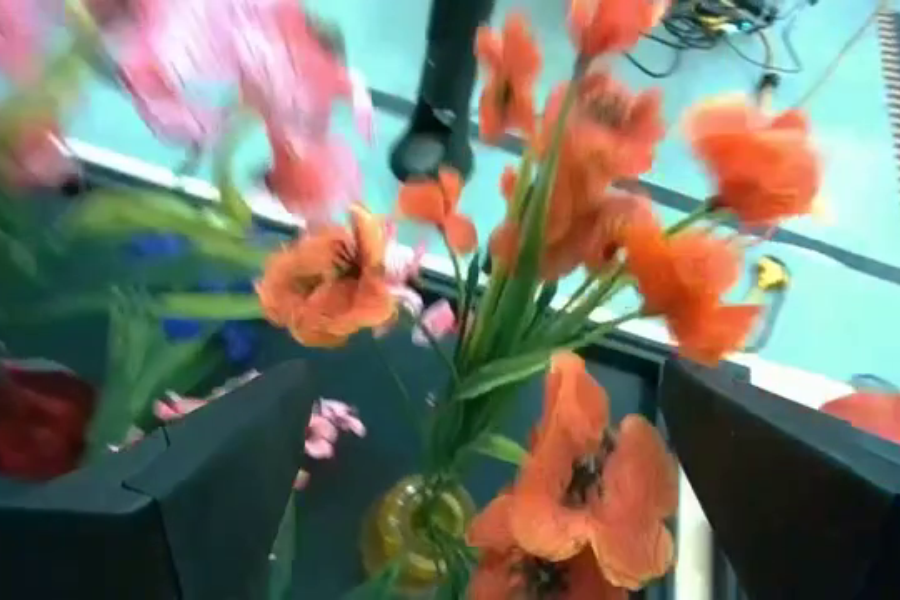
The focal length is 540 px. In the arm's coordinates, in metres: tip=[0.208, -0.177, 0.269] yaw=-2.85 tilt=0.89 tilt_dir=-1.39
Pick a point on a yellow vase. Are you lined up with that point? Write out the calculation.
Yellow vase: pixel (410, 530)
Spot straight below the gripper: (421, 514)
Error right in the image ≈ -0.004 m
Error up in the image ≈ -0.007 m
Image right, in the arm's axes = (cos(yaw), sin(yaw)) = (cos(-2.85), sin(-2.85)) = (-0.958, -0.287)
Image up, in the arm's axes = (-sin(yaw), cos(yaw)) = (0.287, -0.958)
Move = error right × image right + error up × image up = -0.004 × (-0.958, -0.287) + (-0.007) × (0.287, -0.958) = (0.002, 0.008) m
New position = tip + move = (0.208, -0.177) + (0.002, 0.008) = (0.210, -0.169) m
Length of the move = √(0.002² + 0.008²) = 0.008 m
Lined up (within 0.02 m)? 0.008 < 0.02, so yes
